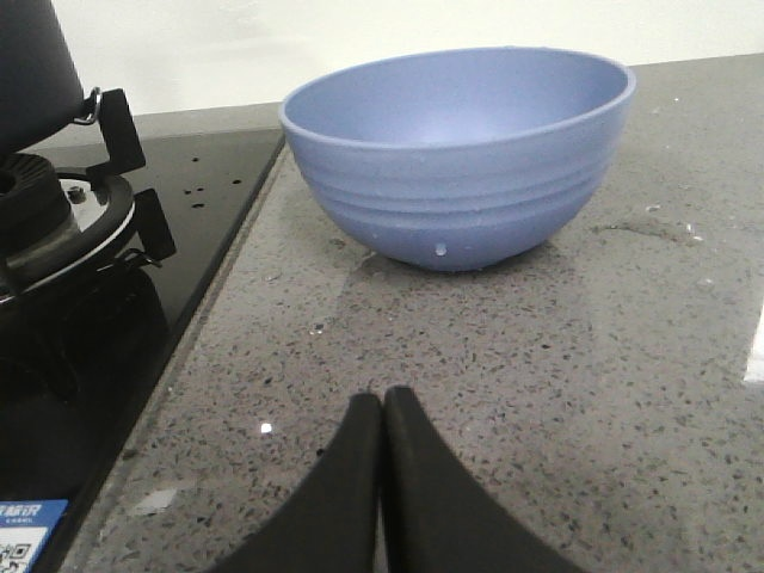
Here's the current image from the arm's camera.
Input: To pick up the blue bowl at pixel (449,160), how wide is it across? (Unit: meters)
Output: 0.120
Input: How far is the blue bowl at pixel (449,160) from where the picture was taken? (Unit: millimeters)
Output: 193
